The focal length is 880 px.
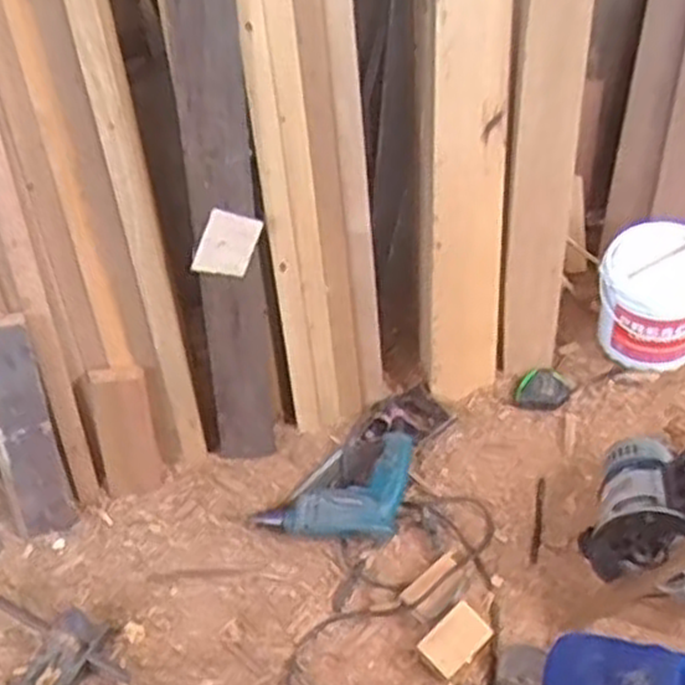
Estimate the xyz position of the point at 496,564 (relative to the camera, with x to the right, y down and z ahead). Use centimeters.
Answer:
(23.2, 33.3, 133.2)

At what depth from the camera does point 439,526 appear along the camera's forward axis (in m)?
1.365

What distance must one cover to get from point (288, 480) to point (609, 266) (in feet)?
2.035

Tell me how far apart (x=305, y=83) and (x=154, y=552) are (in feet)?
2.428

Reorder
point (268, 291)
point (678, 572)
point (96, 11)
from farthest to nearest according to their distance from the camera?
point (268, 291)
point (678, 572)
point (96, 11)

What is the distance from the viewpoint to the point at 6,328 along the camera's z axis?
118.3 centimetres

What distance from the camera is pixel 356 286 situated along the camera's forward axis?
52.69 inches

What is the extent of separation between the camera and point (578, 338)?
1548mm

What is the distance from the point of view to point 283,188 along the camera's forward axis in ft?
3.931

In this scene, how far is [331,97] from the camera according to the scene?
44.62 inches

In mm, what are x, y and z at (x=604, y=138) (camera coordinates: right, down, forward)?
(451, -351, 1506)

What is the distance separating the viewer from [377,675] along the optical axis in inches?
49.00

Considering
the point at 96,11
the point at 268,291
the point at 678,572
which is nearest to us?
the point at 96,11

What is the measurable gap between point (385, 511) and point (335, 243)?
0.407 meters

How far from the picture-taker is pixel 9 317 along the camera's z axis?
1188 millimetres

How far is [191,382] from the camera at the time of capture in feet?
4.445

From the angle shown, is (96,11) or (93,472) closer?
(96,11)

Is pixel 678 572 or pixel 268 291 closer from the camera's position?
pixel 678 572

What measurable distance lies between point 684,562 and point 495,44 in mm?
726

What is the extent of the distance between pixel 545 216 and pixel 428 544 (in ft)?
1.756

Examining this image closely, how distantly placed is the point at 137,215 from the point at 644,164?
805mm

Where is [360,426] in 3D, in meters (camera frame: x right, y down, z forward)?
(0.030, 0.137, 1.448)
